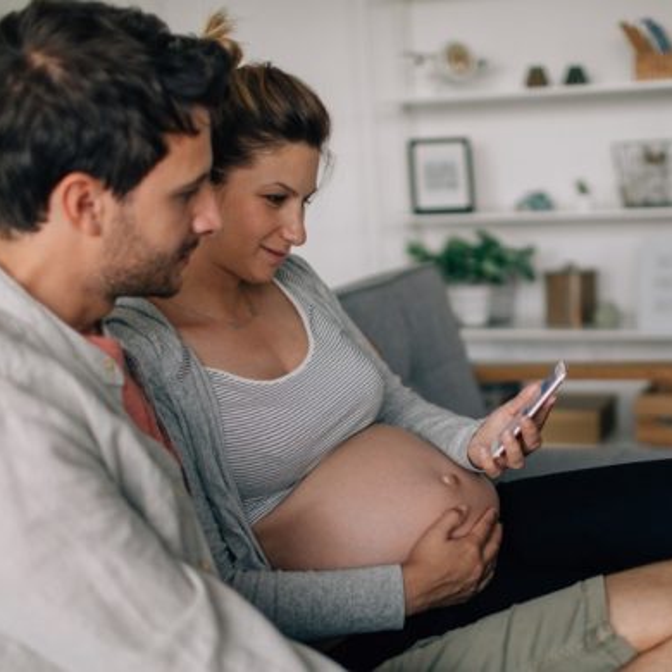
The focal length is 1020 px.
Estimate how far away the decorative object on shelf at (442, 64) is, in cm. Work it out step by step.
Edges: (403, 53), (487, 66)
Real span ≈ 29.1 cm
Span in pixels = √((487 - 403)² + (66 - 53)²) = 85 px
Distance = focal length · real span / span in pixels = 1020 · 29.1 / 85 = 349.2 cm
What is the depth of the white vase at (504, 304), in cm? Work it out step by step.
Edges: (504, 282), (501, 327)
Real span ≈ 16.0 cm
Span in pixels = √((504 - 501)² + (327 - 282)²) = 45 px
Distance = focal length · real span / span in pixels = 1020 · 16.0 / 45 = 362.7 cm
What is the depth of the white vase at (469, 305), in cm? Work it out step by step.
Edges: (447, 293), (491, 293)
Real span ≈ 15.4 cm
Span in pixels = 491 - 447 = 44 px
Distance = focal length · real span / span in pixels = 1020 · 15.4 / 44 = 357.0 cm
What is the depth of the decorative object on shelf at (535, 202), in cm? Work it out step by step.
Edges: (515, 206), (555, 205)
Real span ≈ 13.7 cm
Span in pixels = √((555 - 515)² + (206 - 205)²) = 40 px
Distance = focal length · real span / span in pixels = 1020 · 13.7 / 40 = 349.4 cm
